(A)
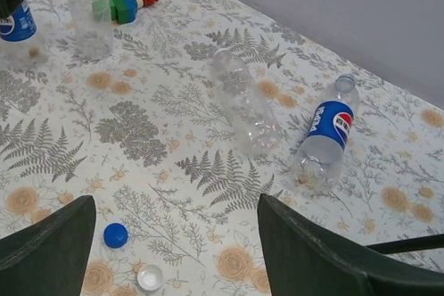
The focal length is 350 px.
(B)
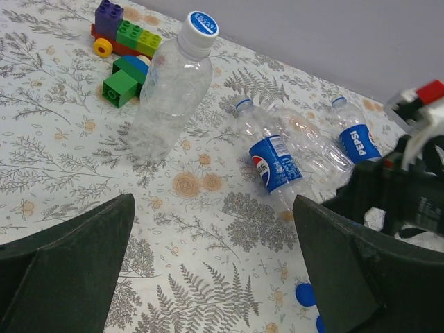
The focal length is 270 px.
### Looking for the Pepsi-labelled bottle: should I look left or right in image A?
Right.

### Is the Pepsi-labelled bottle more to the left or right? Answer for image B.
Right.

